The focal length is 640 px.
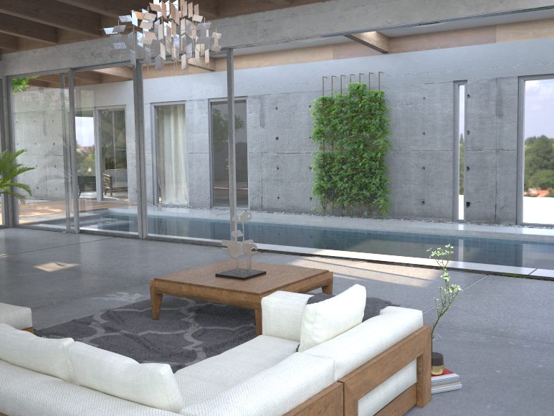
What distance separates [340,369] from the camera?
269 centimetres

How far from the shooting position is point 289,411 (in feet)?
7.76

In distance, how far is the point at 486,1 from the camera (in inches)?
256

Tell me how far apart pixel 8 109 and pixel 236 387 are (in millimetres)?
10596

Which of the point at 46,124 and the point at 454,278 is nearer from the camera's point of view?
the point at 454,278

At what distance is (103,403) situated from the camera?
2188 millimetres

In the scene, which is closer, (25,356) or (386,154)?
(25,356)

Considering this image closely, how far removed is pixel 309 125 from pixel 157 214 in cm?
437

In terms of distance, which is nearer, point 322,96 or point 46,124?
point 46,124

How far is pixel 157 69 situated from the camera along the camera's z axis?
4.36m

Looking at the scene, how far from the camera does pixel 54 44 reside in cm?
1046

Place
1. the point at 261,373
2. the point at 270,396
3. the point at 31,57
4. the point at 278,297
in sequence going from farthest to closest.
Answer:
the point at 31,57, the point at 278,297, the point at 261,373, the point at 270,396

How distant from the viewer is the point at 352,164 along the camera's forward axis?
476 inches

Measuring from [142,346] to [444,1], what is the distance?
4.76 metres

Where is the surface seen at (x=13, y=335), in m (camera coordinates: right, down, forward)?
(-1.09, 0.53, 2.64)

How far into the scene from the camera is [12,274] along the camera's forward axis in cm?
723

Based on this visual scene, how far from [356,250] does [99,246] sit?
3.68 metres

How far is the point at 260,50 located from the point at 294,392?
11553 mm

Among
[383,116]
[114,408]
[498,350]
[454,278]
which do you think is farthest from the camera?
[383,116]

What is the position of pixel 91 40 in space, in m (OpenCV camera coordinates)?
(-2.91, -2.63, 9.96)

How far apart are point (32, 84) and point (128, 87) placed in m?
2.32

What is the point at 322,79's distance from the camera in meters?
12.4

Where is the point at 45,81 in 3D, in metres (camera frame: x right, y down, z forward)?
(-3.94, -2.16, 10.81)
